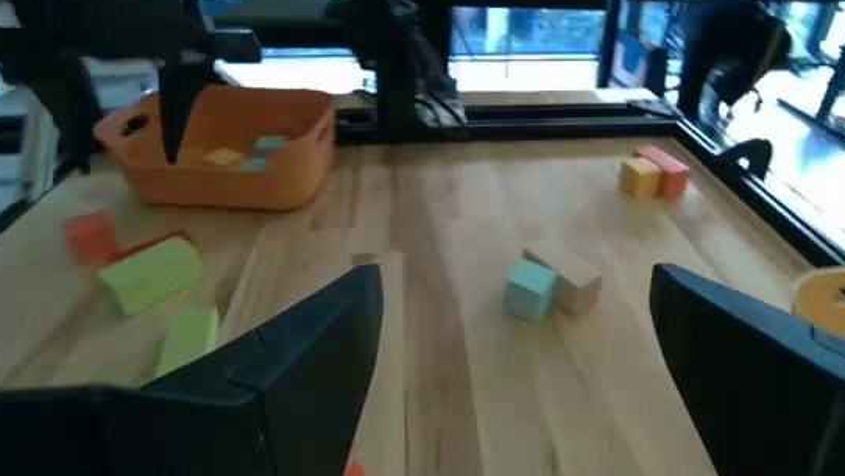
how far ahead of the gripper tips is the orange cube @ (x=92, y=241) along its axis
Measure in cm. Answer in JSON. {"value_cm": 28}
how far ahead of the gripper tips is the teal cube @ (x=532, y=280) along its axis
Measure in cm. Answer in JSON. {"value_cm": 23}
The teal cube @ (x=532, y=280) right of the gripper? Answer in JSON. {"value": true}
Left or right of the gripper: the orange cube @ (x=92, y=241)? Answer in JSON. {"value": "left"}
